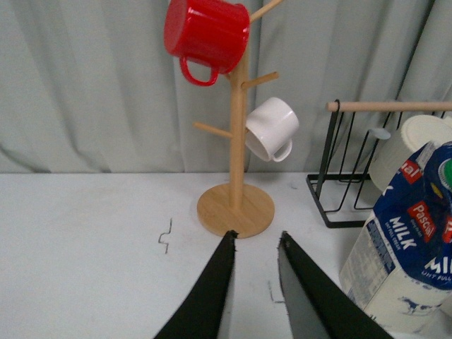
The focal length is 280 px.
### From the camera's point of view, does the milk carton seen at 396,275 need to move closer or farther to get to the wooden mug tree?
farther

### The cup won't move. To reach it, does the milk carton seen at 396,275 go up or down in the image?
up

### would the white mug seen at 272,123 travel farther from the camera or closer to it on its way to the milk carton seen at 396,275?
closer

